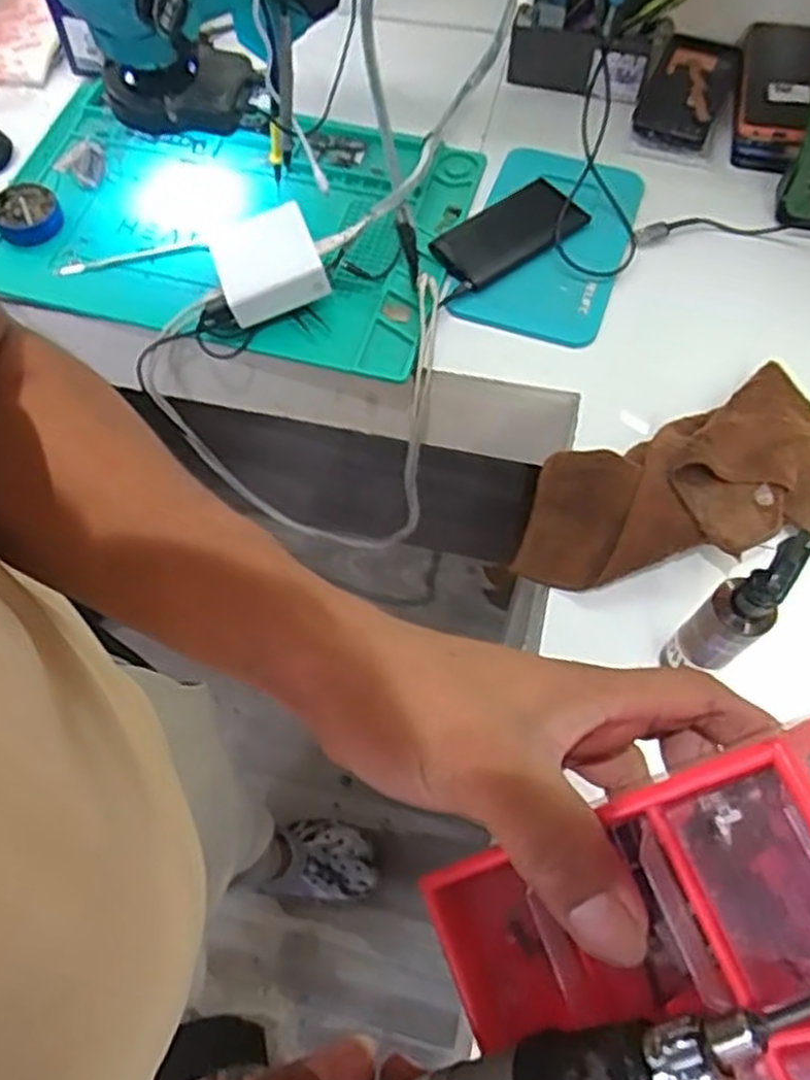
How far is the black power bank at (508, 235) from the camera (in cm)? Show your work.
Opposite edges: (446, 273), (568, 198)
True size ≈ 13.2 cm
Size in the image = √((568 − 446)² + (273 − 198)²) = 143 px
Focal length ≈ 800 px
Depth = focal length × true size ÷ size in the image = 800 × 13.2 ÷ 143 = 73.8 cm
